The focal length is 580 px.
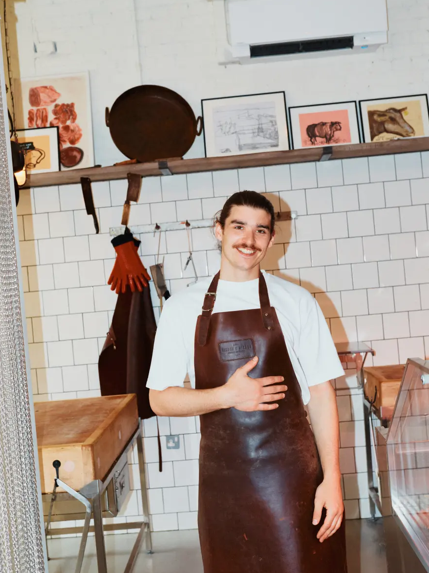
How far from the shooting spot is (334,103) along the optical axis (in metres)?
3.46

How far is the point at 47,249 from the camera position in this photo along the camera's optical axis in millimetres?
3580

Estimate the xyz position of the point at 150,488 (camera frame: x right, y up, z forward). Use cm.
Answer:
(-39, -123, 359)

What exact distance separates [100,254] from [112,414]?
4.06 feet

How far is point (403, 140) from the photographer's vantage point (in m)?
3.18

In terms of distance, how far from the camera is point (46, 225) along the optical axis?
357 centimetres

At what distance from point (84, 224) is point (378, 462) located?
220cm

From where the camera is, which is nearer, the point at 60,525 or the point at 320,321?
the point at 320,321

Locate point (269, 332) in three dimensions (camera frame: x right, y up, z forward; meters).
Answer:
(0.17, -0.14, 1.84)

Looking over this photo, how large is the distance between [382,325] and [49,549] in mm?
2378

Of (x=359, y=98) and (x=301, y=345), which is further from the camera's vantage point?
(x=359, y=98)

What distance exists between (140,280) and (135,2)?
168 centimetres

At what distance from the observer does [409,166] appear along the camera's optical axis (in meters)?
3.48

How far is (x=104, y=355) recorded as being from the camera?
137 inches

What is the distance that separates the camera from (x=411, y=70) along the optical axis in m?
3.46

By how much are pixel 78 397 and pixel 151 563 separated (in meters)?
1.05

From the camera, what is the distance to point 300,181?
11.5 feet

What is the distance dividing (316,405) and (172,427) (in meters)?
1.89

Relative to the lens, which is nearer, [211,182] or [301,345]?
[301,345]

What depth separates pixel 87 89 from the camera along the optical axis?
11.5 feet

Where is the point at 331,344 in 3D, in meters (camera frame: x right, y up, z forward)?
(0.37, -0.18, 1.85)
